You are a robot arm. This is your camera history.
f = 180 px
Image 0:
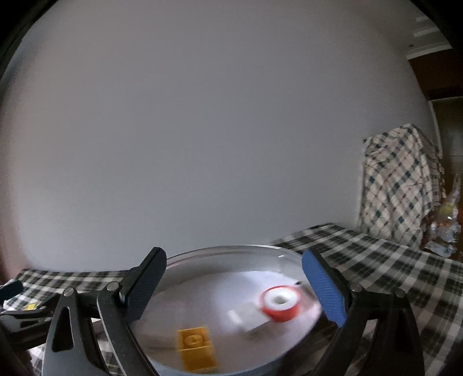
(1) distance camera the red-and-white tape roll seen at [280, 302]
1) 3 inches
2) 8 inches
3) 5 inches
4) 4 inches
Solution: 2
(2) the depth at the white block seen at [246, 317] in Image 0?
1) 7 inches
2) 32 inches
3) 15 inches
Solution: 1
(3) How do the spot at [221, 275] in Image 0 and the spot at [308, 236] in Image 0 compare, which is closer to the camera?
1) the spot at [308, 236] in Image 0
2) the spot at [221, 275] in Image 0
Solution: 2
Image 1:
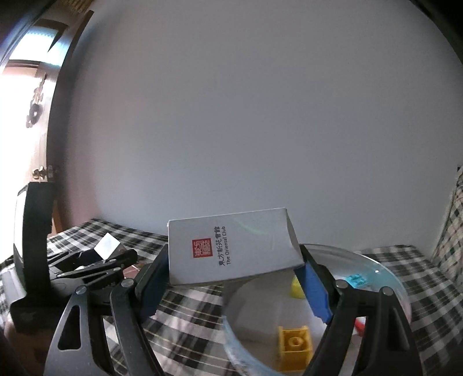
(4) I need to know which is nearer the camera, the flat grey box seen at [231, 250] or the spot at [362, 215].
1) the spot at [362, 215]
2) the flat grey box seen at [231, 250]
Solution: 2
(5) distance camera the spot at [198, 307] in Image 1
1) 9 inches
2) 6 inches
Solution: 1
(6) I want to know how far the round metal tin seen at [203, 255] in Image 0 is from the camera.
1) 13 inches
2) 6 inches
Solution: 1
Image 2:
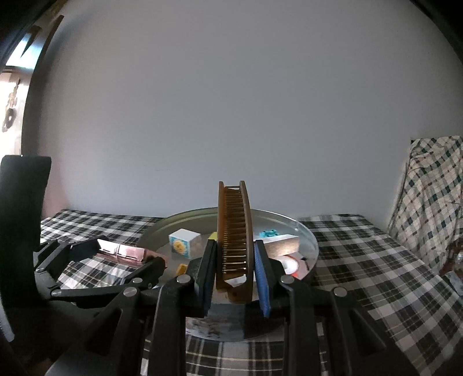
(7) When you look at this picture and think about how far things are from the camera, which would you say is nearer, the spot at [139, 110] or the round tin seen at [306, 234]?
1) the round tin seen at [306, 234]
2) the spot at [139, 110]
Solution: 1
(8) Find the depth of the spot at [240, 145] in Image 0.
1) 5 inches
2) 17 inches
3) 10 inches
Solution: 2
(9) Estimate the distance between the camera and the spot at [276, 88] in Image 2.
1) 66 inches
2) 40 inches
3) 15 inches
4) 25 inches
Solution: 3
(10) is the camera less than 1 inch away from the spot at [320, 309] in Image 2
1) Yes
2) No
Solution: 2
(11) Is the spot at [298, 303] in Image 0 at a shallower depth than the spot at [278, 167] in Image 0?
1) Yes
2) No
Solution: 1
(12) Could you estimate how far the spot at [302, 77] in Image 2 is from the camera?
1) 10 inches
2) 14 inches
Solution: 2
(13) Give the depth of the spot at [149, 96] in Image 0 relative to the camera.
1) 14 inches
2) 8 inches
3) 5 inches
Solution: 1
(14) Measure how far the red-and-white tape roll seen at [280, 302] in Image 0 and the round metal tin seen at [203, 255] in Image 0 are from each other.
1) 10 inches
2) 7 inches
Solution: 2
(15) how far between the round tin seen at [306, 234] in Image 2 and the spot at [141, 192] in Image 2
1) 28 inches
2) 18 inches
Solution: 2
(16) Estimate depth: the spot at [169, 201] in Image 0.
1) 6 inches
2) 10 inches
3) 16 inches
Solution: 3
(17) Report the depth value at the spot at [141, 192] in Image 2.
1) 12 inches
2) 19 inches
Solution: 2
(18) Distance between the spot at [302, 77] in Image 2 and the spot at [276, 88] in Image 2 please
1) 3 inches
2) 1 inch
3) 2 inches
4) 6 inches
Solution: 1
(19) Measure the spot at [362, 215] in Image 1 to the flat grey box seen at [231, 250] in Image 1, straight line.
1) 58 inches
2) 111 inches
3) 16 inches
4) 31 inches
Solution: 3
